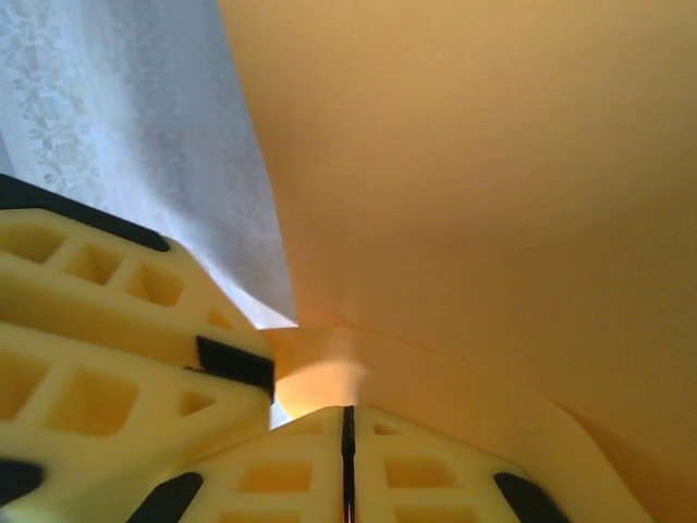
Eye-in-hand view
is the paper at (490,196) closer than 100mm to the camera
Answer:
Yep.
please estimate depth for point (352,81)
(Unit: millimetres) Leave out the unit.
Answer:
67
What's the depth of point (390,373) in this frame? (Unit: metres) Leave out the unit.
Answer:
0.082
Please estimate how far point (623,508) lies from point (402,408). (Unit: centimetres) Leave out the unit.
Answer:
3.9
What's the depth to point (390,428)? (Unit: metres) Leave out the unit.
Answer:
0.079
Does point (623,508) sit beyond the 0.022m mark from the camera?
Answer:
Yep.
